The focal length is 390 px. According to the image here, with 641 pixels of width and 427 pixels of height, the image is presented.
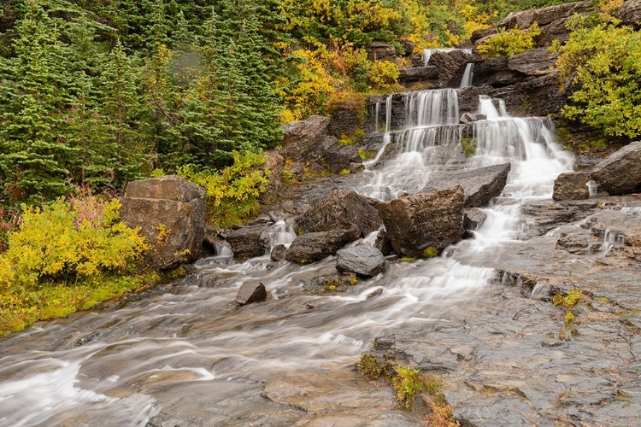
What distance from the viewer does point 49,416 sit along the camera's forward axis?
4902 mm

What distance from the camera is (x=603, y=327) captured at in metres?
5.46

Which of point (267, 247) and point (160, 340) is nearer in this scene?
point (160, 340)

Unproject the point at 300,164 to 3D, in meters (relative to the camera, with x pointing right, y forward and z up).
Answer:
(-0.96, 18.72, 2.35)

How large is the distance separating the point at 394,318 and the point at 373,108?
1765 centimetres

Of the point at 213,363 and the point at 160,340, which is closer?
the point at 213,363

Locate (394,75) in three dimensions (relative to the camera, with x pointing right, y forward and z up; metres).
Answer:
(4.69, 24.84, 8.76)

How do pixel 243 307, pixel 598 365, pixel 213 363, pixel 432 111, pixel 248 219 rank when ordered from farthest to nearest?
pixel 432 111 → pixel 248 219 → pixel 243 307 → pixel 213 363 → pixel 598 365

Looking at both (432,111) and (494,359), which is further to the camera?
(432,111)

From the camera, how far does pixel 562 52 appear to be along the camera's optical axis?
21.0 meters

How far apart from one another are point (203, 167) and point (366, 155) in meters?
9.12

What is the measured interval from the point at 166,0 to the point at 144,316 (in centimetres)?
2052

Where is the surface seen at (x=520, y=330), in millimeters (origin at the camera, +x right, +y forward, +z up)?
(2912, 5711, -1702)

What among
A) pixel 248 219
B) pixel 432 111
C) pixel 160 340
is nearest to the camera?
pixel 160 340

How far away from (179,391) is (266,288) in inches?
197

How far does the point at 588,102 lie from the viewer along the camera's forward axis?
690 inches

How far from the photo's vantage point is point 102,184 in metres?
13.3

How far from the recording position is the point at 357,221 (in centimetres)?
1231

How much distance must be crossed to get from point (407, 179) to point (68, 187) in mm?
12595

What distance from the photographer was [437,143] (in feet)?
64.0

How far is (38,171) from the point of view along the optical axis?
11172 millimetres

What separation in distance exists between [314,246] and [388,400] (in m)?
7.44

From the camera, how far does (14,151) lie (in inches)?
424
